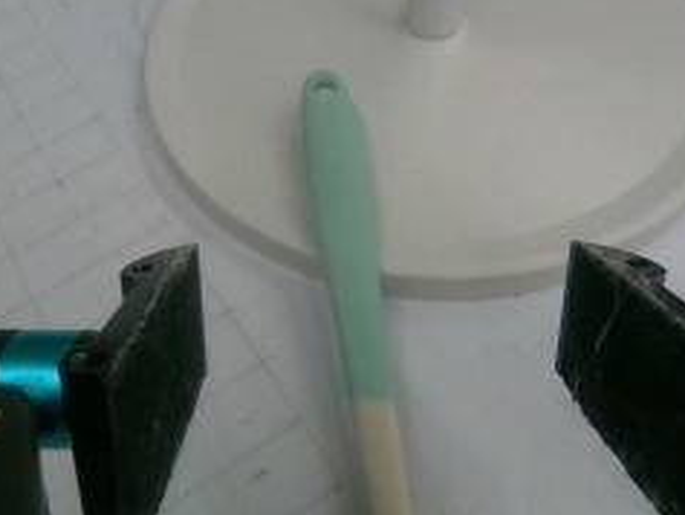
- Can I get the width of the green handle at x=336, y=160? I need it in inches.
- 0.6 in.
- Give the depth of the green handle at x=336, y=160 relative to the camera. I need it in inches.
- 7.1 in.
